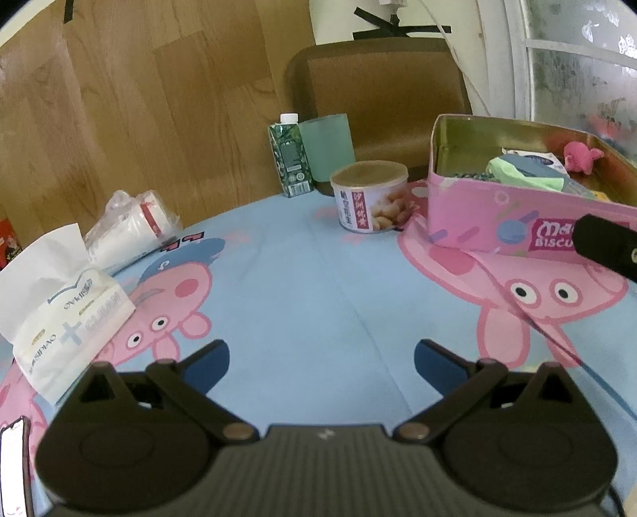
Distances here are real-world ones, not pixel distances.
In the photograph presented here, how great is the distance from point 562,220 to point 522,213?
0.136 feet

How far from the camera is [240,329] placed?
233 mm

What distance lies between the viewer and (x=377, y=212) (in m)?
0.294

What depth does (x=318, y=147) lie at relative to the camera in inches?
17.01

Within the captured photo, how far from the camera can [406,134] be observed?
50.8 centimetres

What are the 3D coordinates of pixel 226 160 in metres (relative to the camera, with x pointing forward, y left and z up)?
(0.466, 0.173, 0.191)

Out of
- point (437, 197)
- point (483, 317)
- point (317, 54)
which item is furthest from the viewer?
point (317, 54)

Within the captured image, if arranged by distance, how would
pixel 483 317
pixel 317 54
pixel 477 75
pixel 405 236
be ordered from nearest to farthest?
pixel 483 317 < pixel 405 236 < pixel 317 54 < pixel 477 75

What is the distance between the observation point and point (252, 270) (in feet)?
0.980

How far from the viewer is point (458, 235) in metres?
0.249

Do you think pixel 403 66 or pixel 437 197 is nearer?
pixel 437 197

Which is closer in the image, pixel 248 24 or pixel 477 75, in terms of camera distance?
pixel 248 24

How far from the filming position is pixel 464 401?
0.067 metres

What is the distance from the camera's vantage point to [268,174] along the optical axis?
19.67 inches

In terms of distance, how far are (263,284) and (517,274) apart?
9.07 inches

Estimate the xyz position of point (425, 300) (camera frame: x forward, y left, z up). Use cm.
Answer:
(21.8, -7.6, -2.3)

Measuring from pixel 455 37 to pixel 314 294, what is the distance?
24.64 inches

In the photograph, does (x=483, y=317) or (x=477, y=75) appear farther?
(x=477, y=75)

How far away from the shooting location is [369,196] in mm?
285

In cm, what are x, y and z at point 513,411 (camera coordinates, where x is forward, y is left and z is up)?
(5.7, -4.7, -3.5)

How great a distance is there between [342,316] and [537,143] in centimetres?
47.3

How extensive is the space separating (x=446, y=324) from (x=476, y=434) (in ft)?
0.504

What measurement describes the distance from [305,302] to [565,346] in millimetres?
209
